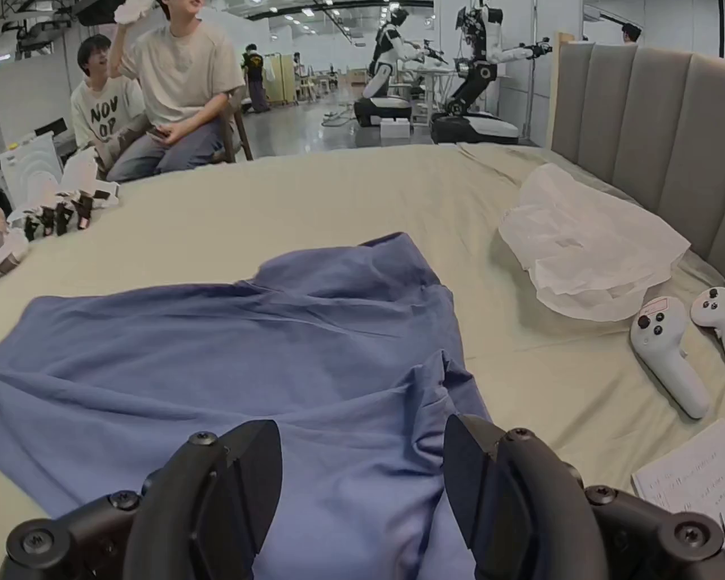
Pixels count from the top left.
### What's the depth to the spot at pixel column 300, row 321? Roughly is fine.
Its depth is about 31 cm.

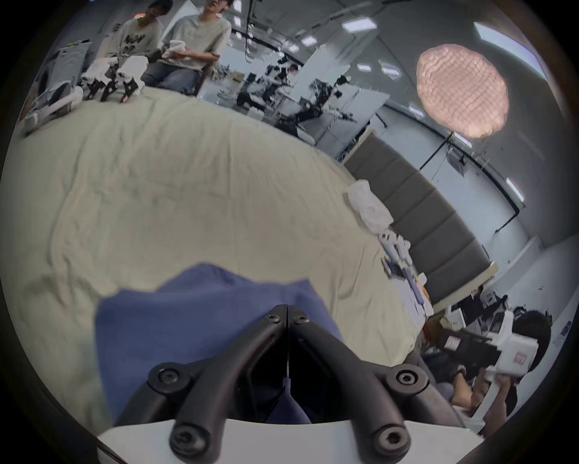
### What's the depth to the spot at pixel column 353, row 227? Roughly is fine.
Its depth is about 52 cm.

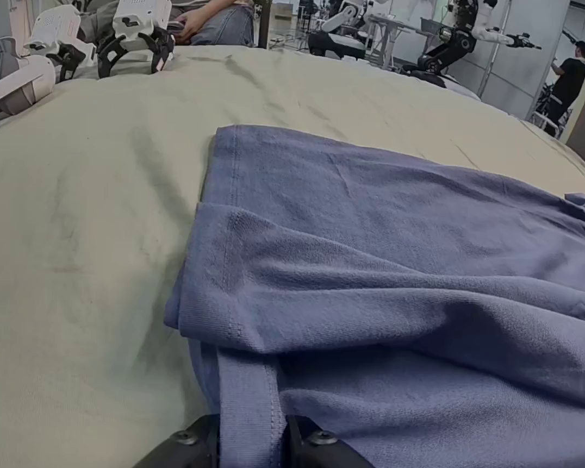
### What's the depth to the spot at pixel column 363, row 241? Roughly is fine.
Its depth is about 17 cm.

